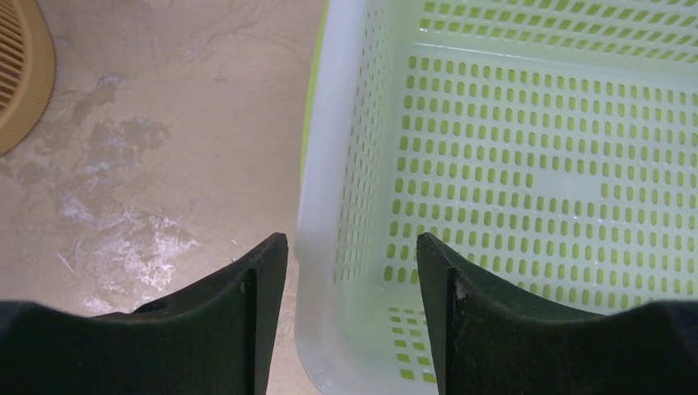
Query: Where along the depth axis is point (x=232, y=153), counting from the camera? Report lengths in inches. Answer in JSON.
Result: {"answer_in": 10.5}
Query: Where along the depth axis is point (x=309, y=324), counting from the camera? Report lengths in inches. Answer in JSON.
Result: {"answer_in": 6.1}
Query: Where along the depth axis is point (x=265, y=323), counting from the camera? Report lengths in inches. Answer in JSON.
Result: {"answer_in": 4.3}
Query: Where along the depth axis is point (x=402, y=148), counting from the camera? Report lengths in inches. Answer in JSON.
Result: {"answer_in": 10.3}
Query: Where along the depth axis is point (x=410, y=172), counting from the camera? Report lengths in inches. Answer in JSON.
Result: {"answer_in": 10.3}
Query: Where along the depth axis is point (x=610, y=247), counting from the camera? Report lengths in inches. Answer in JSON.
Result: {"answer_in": 10.3}
